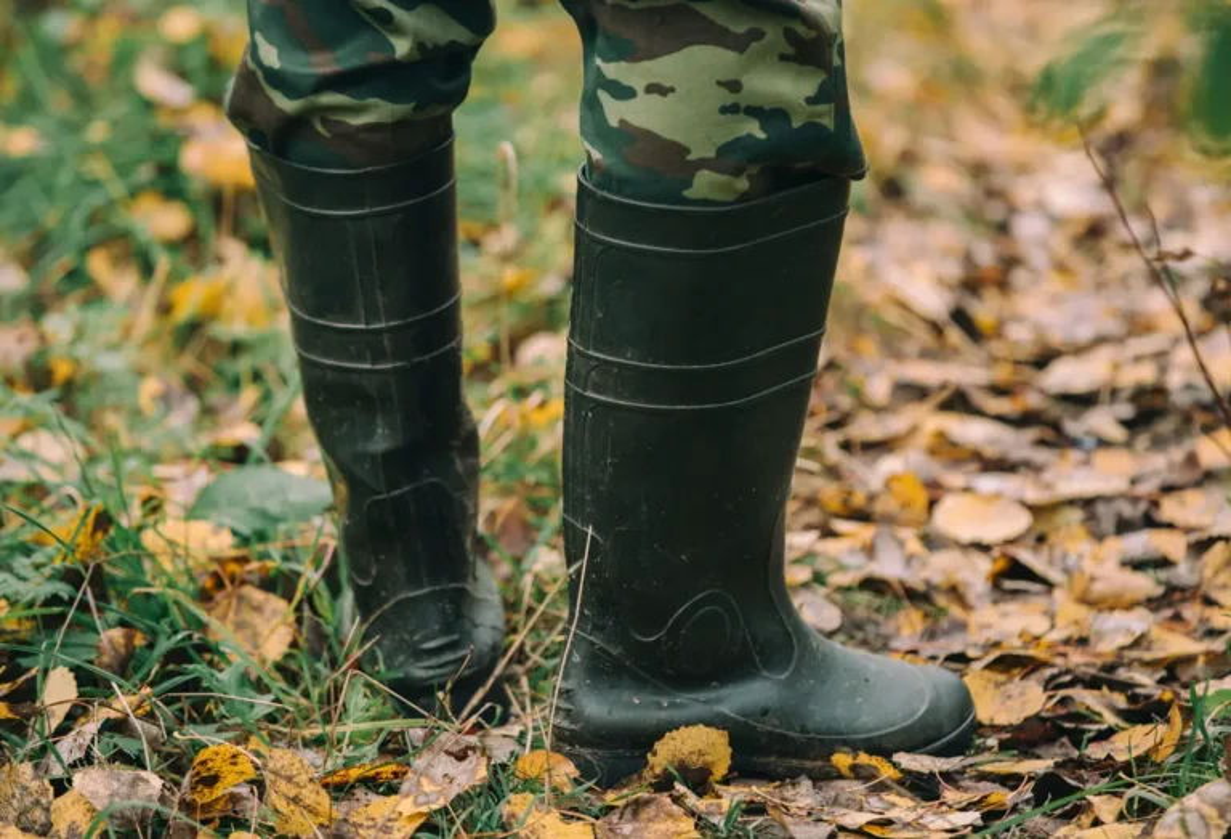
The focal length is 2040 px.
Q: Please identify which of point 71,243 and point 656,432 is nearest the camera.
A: Point 656,432
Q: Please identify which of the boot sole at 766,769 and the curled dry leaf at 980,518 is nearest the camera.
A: The boot sole
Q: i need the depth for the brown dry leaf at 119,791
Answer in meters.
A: 1.30 m
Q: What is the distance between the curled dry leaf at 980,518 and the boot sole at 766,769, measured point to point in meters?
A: 0.47 m
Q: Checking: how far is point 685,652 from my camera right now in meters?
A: 1.40 m
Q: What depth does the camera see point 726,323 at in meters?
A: 1.31 m
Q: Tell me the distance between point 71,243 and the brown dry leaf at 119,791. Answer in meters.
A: 1.13 m
